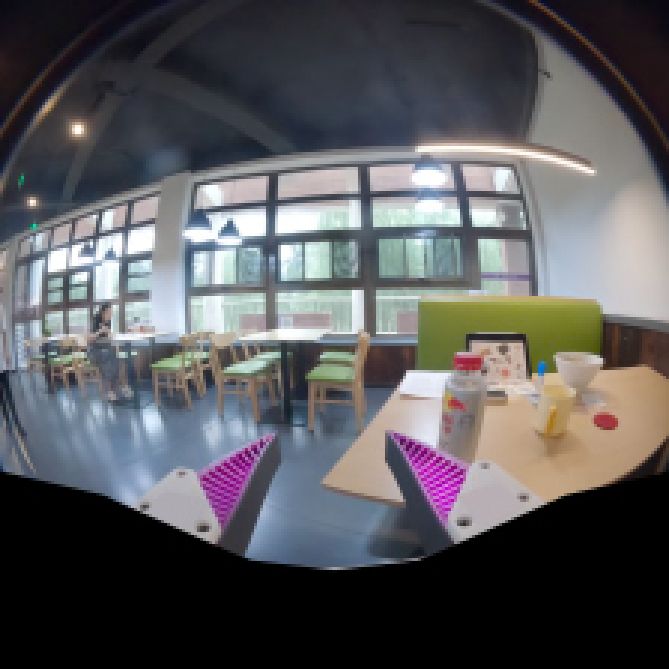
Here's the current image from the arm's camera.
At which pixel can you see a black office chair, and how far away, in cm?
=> can't see any black office chair
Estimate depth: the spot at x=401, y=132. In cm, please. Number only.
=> 239
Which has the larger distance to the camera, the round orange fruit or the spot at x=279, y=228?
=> not in this picture
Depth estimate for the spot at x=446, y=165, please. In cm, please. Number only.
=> 269
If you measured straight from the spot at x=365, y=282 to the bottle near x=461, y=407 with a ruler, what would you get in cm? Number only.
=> 298
